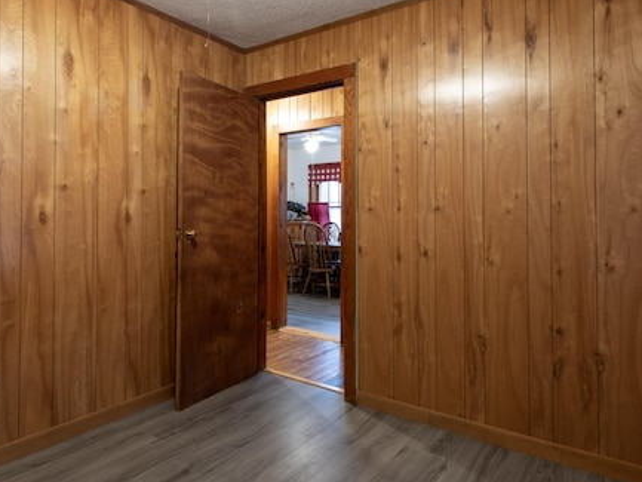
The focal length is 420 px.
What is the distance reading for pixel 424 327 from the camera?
256 cm

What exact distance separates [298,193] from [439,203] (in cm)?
638

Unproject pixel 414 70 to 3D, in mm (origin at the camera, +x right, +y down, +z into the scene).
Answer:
(548, -1022, 2546)

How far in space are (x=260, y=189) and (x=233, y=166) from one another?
14.4 inches

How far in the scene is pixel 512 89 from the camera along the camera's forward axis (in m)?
2.28

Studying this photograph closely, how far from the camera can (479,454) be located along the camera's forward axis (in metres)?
2.24

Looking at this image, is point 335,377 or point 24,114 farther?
point 335,377

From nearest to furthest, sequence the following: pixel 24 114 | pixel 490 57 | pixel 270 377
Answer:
pixel 24 114, pixel 490 57, pixel 270 377

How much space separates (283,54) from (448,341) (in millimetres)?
2279

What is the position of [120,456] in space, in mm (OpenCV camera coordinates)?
(-1004, 1071, 2056)

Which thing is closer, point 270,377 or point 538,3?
point 538,3

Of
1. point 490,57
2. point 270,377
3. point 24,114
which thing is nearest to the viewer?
point 24,114

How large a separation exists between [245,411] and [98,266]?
1244 millimetres

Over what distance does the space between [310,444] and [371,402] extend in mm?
606

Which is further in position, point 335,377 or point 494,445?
point 335,377

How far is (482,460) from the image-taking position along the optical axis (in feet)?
7.17

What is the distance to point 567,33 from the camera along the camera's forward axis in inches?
84.4

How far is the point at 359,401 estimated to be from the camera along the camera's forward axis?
109 inches

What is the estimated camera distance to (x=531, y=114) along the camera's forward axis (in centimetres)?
224

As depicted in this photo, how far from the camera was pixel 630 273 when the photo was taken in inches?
80.9

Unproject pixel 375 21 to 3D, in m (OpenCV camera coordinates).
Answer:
(0.34, -1.39, 2.67)

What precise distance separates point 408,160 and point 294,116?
208 cm

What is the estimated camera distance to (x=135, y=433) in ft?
7.48
